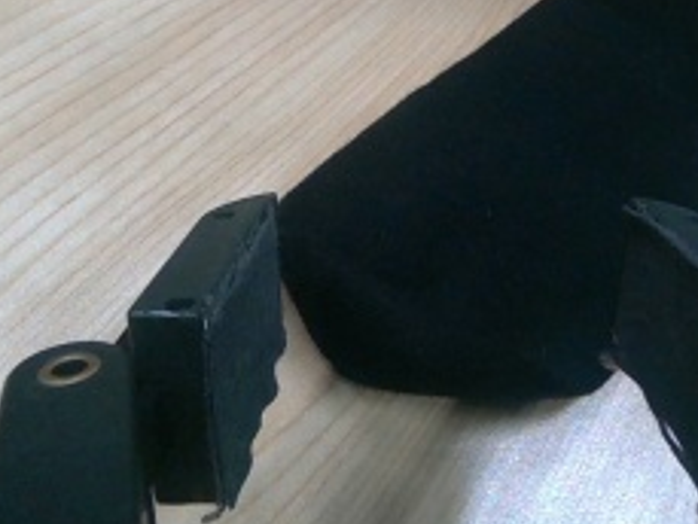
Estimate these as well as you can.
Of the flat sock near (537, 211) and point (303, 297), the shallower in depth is point (303, 297).
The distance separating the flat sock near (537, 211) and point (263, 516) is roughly 9.2 cm.
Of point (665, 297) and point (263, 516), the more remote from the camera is point (263, 516).
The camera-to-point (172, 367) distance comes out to 7.1 cm.
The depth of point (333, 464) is 12.1 cm.
